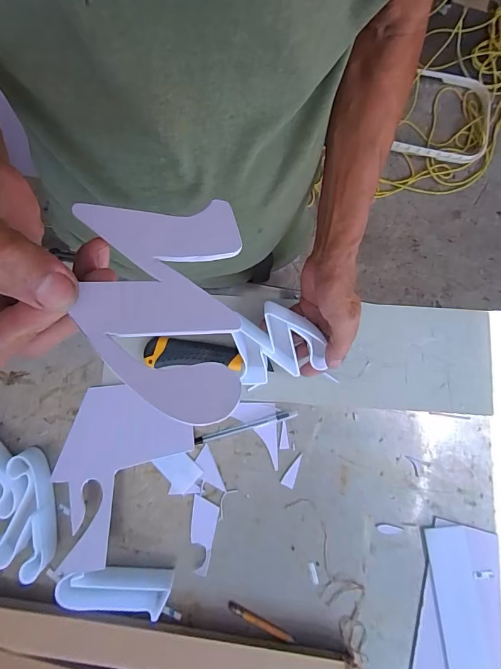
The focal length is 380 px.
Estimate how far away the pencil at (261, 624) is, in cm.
45.8
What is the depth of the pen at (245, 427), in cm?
49.1
